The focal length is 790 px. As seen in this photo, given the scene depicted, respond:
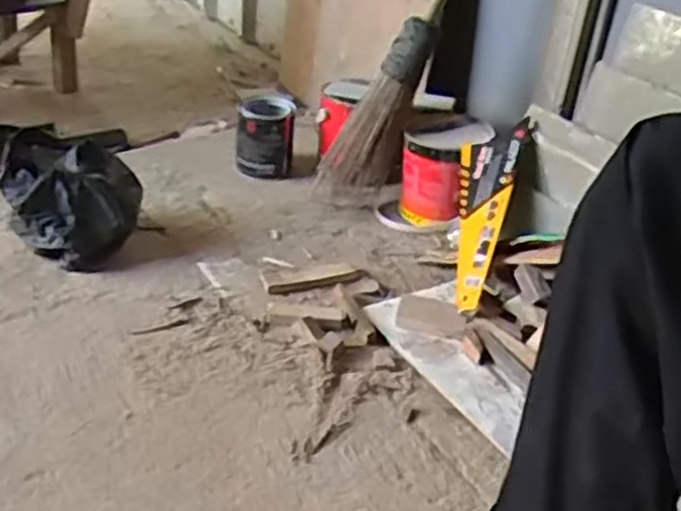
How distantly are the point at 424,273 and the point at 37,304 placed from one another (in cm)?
56.4

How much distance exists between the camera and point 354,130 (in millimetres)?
1268

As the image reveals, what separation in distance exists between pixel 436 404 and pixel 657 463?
1.529 feet

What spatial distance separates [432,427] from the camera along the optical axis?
95.0 cm

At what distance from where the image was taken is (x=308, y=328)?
1.061 meters

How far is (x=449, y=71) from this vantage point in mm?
1356

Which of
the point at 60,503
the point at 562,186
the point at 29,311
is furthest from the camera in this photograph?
the point at 562,186

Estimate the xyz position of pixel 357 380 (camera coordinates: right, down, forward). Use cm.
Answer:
(2.1, 15.8, 99.7)

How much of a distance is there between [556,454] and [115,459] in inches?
20.24

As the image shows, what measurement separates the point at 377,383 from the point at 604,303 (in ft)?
1.665

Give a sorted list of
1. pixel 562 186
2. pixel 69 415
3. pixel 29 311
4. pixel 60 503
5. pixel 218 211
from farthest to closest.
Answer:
pixel 218 211
pixel 562 186
pixel 29 311
pixel 69 415
pixel 60 503

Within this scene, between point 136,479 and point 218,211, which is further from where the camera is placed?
point 218,211

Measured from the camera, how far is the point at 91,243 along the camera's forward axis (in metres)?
1.126

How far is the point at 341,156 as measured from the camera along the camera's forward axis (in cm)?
129.6

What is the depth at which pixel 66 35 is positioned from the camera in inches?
68.76

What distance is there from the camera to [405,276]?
1232 mm

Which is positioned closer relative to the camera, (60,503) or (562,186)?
(60,503)

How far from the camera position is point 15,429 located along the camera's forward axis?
89.5 centimetres

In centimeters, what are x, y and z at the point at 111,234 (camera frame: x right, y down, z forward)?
(-32.4, -3.0, 112.6)

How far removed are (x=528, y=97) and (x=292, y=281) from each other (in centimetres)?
54.7

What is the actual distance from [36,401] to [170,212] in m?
0.484

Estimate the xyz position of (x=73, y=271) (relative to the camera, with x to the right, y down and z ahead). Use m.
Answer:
(-0.387, 0.023, 1.153)

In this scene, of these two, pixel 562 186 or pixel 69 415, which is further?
pixel 562 186
